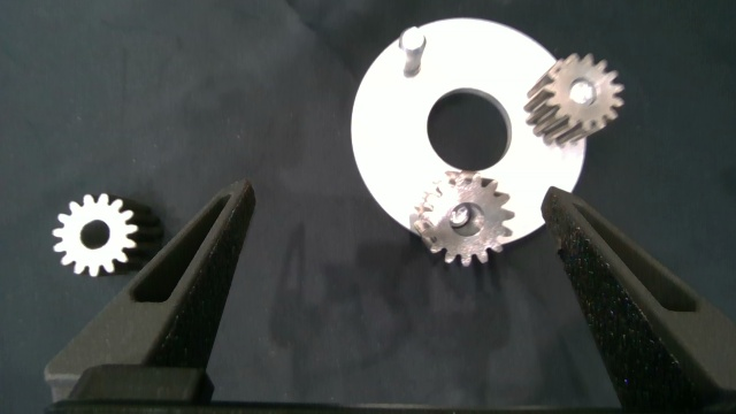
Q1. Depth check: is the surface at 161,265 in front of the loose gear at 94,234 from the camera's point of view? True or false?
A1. True

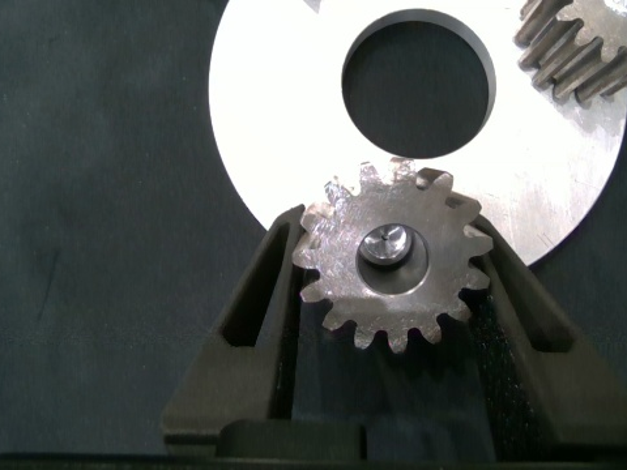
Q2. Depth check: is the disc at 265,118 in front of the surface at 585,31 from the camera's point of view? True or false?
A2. False

